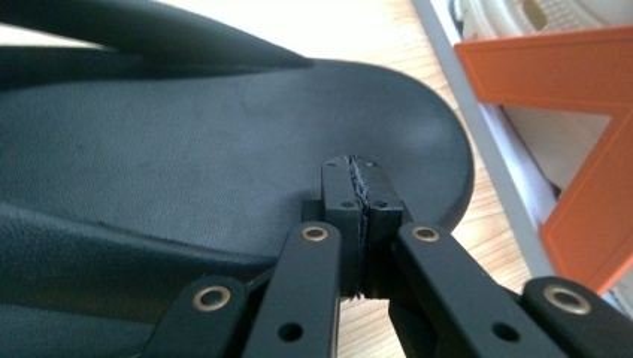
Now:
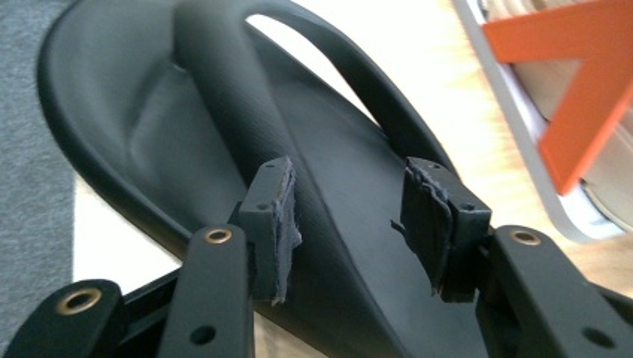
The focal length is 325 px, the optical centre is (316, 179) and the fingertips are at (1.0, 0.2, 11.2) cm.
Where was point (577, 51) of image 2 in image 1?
[601, 106]
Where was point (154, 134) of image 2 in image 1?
out of view
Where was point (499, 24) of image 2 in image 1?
[480, 46]
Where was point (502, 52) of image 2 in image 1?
[485, 88]
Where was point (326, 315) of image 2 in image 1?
out of view
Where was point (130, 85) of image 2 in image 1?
out of view
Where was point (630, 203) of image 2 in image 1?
out of view
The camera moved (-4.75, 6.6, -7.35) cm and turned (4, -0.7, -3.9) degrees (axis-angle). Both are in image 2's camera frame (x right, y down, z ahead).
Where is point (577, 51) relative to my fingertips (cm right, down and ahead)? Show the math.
Match in image 1: (601, 106)
Lens distortion: small
With the camera's turn undone = (601, 106) rotated by (-4, 0.7, 3.9) degrees = (608, 148)
Shift in y = 148 − 51 = 97 px
Pixels from centre = 148 − 179 = -31 px
Depth = (focal length × move down − pixels from centre × move ahead) ÷ shift = (325 × 6.6 − (-31) × (-7.35)) ÷ 97 = (2145 − 227.85) ÷ 97 = 1917.15 ÷ 97 = 19.8 cm
Right of the camera ≈ 16.1 cm
Down from the camera ≈ -7.8 cm
Offset = (right, down, depth) − fingertips = (16.1, -7.8, 19.8) − (1.0, 0.2, 11.2) = (15.1, -8.0, 8.6) cm
If I closed now, would that point be between the fingertips? no
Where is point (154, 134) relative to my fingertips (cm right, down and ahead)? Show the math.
Match in image 1: out of view, so can't triangulate
Depth ≈ 15.4 cm
Right of the camera = (x − centre x) × depth ÷ focal length = (154 − 316) × 15.4 ÷ 325 = -7.7 cm
Down from the camera = (y − centre y) × depth ÷ focal length = (134 − 179) × 15.4 ÷ 325 = -2.1 cm
Offset = (right, down, depth) − fingertips = (-7.7, -2.1, 15.4) − (1.0, 0.2, 11.2) = (-8.7, -2.3, 4.2) cm
If I closed now, would that point be between the fingertips? no
